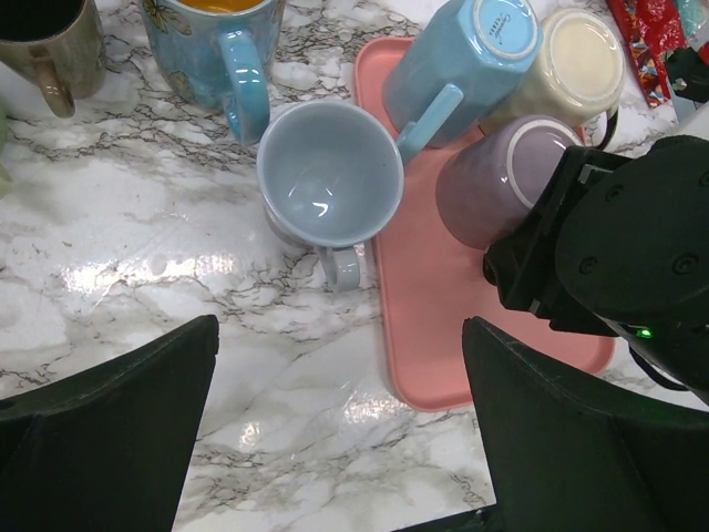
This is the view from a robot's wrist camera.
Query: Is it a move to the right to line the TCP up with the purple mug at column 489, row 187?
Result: Yes
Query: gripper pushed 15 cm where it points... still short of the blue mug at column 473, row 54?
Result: Yes
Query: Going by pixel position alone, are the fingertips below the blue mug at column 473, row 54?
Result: Yes.
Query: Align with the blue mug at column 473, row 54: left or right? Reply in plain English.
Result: Relative to the gripper, the blue mug at column 473, row 54 is on the right.
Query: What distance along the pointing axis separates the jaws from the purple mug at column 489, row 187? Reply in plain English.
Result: The gripper's remaining advance to be level with the purple mug at column 489, row 187 is 155 mm.
